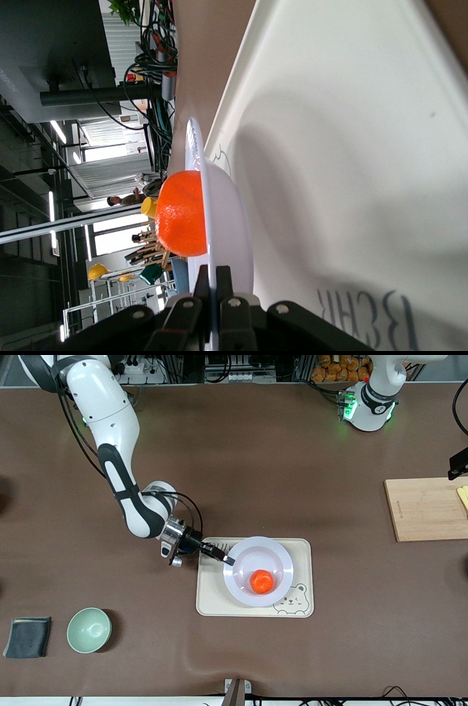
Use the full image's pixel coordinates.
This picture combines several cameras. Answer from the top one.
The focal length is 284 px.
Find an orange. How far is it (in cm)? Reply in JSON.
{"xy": [182, 224], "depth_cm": 20.1}
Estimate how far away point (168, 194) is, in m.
0.210
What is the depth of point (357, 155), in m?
0.133
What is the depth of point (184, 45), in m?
0.468
